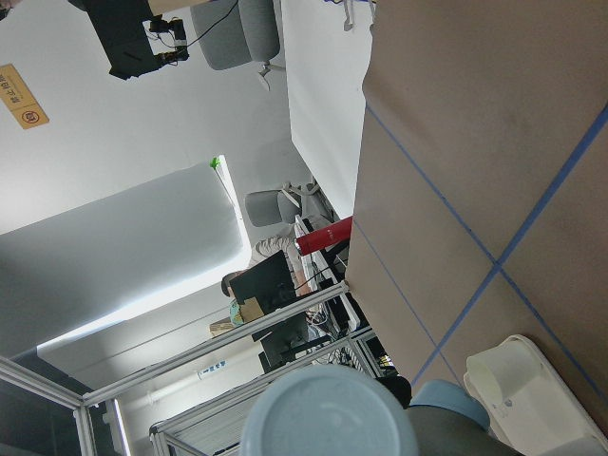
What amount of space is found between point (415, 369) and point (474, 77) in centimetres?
86.5

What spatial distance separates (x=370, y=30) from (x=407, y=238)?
0.454 m

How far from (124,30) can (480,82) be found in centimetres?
98.8

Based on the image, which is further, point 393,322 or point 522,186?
point 393,322

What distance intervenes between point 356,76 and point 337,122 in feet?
0.799

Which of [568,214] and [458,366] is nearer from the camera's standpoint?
[568,214]

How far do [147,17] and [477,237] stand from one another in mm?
1013

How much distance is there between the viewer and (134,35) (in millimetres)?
1182

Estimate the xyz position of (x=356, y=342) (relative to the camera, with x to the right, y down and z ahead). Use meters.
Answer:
(0.240, 0.540, 2.045)

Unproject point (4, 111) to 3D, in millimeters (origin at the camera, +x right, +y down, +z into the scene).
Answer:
(-1714, -655, 2491)

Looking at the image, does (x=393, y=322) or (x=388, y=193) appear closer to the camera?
(x=388, y=193)

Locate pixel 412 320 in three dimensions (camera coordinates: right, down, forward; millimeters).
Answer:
(264, 231, 1079)

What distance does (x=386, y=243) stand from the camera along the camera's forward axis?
3.425 ft

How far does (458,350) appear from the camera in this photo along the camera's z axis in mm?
902

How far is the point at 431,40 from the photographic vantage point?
0.602 meters

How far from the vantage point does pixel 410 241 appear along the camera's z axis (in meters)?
0.914

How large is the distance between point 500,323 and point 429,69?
0.416 meters

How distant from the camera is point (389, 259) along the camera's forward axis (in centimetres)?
107.2

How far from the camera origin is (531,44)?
455 mm

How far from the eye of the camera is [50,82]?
2.487 meters

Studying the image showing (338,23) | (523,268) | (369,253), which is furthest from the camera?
(369,253)

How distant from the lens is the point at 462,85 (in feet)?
1.902

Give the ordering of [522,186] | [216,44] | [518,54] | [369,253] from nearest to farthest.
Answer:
[518,54]
[522,186]
[369,253]
[216,44]
